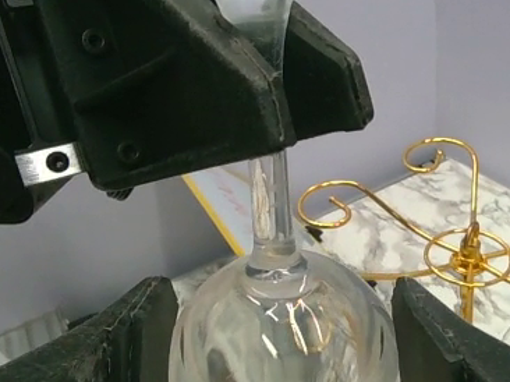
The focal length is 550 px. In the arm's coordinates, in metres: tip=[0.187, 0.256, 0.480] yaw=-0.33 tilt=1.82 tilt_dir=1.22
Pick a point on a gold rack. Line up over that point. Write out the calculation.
Gold rack: at (470, 269)
Where the gripper would land: (283, 290)
Error right in the picture ≈ 0.099 m
Error up in the picture ≈ 0.165 m
Picture right, in the arm's axes = (cos(yaw), sin(yaw)) = (cos(-0.33), sin(-0.33)) = (0.946, -0.324)
Picture up, in the arm's axes = (-sin(yaw), cos(yaw)) = (0.324, 0.946)
Move = error right × picture right + error up × picture up = 0.099 × (0.946, -0.324) + 0.165 × (0.324, 0.946) = (0.147, 0.124) m
Goal = tip + move = (0.187, 0.256) + (0.147, 0.124) = (0.334, 0.380) m
Distance to move = √(0.147² + 0.124²) = 0.192 m
Lined up before moving (within 0.02 m)? 0.192 ≥ 0.02, so no
